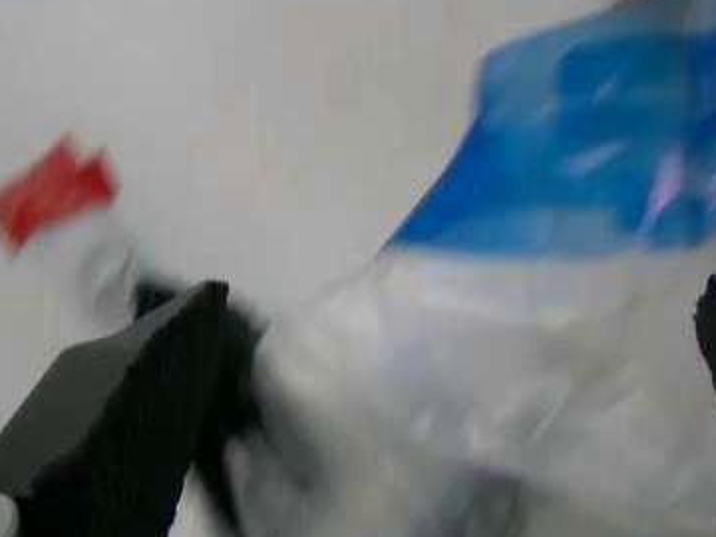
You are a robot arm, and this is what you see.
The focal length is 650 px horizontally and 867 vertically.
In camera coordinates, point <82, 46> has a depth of 34.3 cm.
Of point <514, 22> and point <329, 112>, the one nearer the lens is point <329, 112>.
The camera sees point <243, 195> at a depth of 36.2 cm.
